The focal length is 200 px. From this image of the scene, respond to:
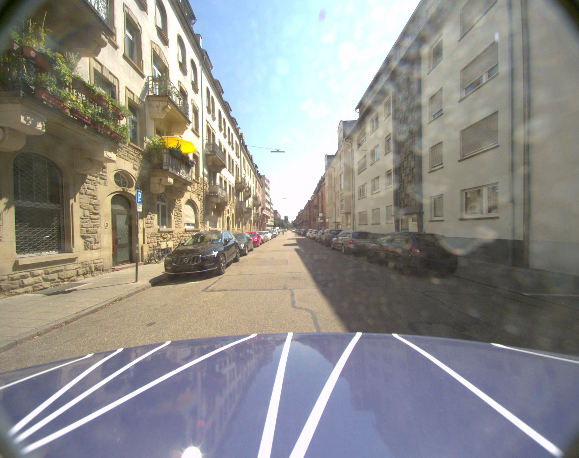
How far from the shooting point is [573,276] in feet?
19.5

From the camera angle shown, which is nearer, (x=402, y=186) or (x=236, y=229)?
(x=402, y=186)

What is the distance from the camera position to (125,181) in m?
8.78

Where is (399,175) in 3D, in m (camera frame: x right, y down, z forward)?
(7.73, -3.94, 14.50)

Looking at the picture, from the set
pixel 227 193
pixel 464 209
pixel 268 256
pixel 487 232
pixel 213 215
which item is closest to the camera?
pixel 487 232

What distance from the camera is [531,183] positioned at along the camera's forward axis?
6.87 metres

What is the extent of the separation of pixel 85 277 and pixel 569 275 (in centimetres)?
1499

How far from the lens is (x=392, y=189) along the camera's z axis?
15626mm

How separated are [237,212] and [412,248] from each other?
80.9 feet

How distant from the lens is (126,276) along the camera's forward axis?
25.2ft

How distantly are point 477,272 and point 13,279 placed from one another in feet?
44.8

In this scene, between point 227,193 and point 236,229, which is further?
point 236,229

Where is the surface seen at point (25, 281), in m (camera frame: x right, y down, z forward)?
(-6.64, 1.25, 5.09)

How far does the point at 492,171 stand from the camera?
8.18 meters

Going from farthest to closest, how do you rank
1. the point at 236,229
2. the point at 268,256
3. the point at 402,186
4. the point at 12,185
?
the point at 236,229, the point at 402,186, the point at 268,256, the point at 12,185

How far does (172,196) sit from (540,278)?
633 inches

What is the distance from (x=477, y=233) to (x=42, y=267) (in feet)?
49.8

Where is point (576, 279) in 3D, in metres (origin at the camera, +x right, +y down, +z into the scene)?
(8.26, 1.38, 5.86)

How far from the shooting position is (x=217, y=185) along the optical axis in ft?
66.9

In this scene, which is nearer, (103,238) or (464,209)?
(103,238)

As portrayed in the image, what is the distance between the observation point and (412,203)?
1325 cm

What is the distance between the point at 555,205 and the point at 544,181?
2.83 ft

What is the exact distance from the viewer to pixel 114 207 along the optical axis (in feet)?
27.0
